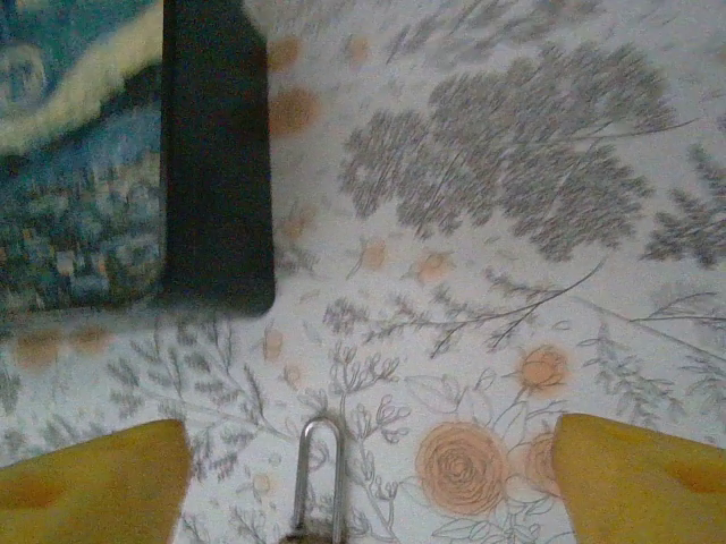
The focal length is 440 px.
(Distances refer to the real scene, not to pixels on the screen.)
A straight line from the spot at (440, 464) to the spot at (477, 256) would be 10 cm long.
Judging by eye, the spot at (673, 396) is 18 cm from the camera.
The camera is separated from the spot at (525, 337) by 20 cm.
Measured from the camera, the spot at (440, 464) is 20 cm away.
